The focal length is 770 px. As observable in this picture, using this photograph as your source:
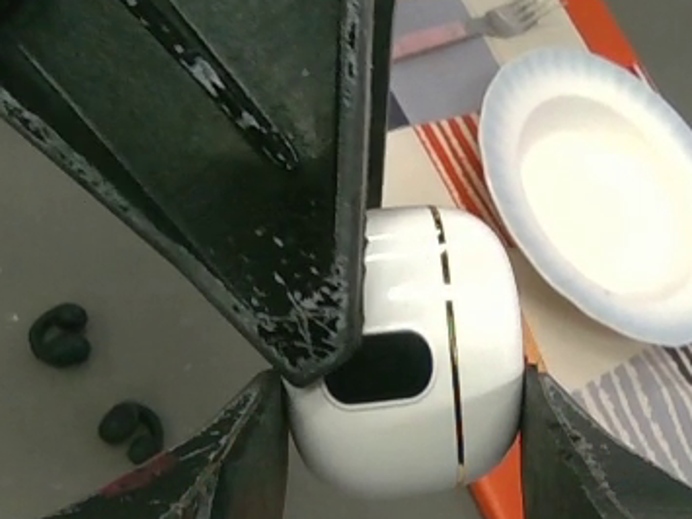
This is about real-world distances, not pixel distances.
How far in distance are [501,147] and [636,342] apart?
147 millimetres

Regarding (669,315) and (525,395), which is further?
(669,315)

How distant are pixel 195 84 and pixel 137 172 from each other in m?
0.016

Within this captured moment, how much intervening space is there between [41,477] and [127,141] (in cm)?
23.1

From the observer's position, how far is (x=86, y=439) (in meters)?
0.315

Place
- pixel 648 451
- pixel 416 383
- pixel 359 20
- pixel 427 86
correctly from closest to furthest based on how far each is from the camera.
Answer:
pixel 359 20 → pixel 416 383 → pixel 648 451 → pixel 427 86

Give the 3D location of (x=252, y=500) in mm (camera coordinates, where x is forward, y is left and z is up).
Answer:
(103, 12, -32)

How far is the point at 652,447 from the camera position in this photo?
1.419 feet

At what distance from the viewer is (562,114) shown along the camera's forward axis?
49.2cm

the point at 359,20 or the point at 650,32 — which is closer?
the point at 359,20

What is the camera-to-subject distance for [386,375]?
0.131 metres

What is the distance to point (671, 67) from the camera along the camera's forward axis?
0.620m

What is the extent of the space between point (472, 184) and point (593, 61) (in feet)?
0.436

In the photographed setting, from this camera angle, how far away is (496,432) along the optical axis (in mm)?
135

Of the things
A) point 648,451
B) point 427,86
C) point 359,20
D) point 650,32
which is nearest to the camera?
point 359,20

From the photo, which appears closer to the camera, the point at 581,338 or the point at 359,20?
the point at 359,20

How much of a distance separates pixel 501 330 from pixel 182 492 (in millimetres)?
65

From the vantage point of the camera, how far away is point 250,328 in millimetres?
122

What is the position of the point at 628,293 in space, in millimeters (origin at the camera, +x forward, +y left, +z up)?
(451, -173, -21)

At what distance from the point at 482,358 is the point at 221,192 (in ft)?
0.171

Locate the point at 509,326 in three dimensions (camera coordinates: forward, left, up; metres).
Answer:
(0.132, -0.029, -0.012)

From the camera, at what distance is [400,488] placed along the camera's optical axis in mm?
138

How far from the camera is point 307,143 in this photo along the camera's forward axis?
0.112 metres
